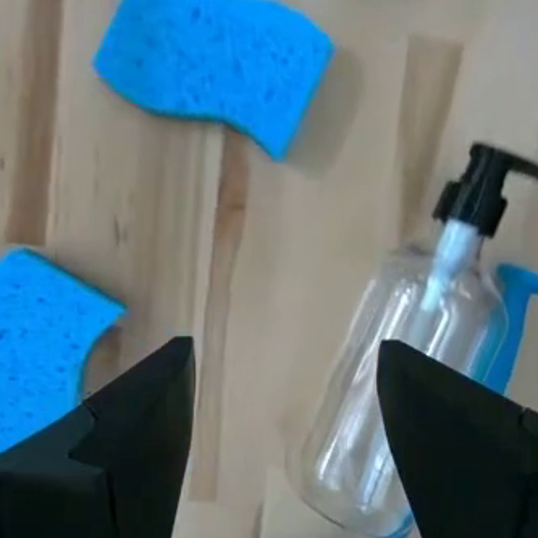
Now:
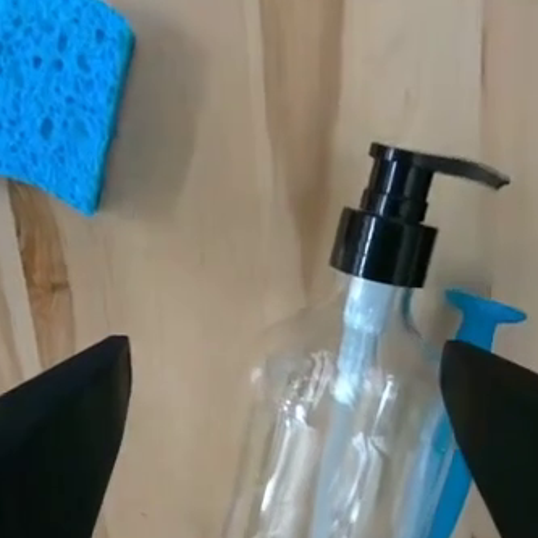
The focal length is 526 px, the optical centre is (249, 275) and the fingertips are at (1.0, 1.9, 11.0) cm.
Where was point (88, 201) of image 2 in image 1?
[281, 149]
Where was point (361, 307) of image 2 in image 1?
[448, 245]
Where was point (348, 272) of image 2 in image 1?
[444, 220]
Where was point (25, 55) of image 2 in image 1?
[267, 50]
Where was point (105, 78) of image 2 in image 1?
[313, 73]
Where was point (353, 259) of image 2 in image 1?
[449, 211]
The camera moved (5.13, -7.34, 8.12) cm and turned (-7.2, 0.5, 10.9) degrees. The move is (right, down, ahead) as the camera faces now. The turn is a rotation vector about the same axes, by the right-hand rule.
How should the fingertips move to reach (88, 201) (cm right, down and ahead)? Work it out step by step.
In image 1: (281, 149)
Lens distortion: small
With the camera's turn undone = (281, 149) rotated by (7.2, -0.5, -10.9) degrees = (246, 73)
Parallax in x = 246 - 88 = 158 px
Pixels from centre = 246 - 249 = -3 px
Depth = (focal length * move right - pixels from centre * move ahead) / parallax = (526 * 5.13 - (-3) * 8.12) / 158 = (2698.38 - (-24.36)) / 158 = 2722.74 / 158 = 17.2 cm
Right of the camera = (x - centre x) * depth / focal length = (88 - 249) * 17.2 / 526 = -5.3 cm
Down from the camera = (y - centre y) * depth / focal length = (201 - 275) * 17.2 / 526 = -2.4 cm
From the fingertips = (right, down, depth) - fingertips = (-5.3, -2.4, 17.2) - (1.0, 1.9, 11.0) = (-6.3, -4.3, 6.2) cm
Is that point where the fingertips would close? no
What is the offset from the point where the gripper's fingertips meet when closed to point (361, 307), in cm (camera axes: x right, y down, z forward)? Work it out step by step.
In image 1: (448, 245)
Lens distortion: small
With the camera's turn undone = (448, 245) rotated by (7.2, -0.5, -10.9) degrees = (431, 141)
Parallax in y = 141 - 307 = -166 px
Pixels from centre = 141 - 275 = -134 px
Depth = (focal length * move down - pixels from centre * move ahead) / parallax = (526 * (-7.34) - (-134) * 8.12) / (-166) = (-3860.84 - (-1088.08)) / (-166) = -2772.76 / (-166) = 16.7 cm
Right of the camera = (x - centre x) * depth / focal length = (361 - 249) * 16.7 / 526 = 3.6 cm
Down from the camera = (y - centre y) * depth / focal length = (307 - 275) * 16.7 / 526 = 1.0 cm
From the fingertips = (right, down, depth) - fingertips = (3.6, 1.0, 16.7) - (1.0, 1.9, 11.0) = (2.6, -0.9, 5.7) cm
Is that point where the fingertips would close? no
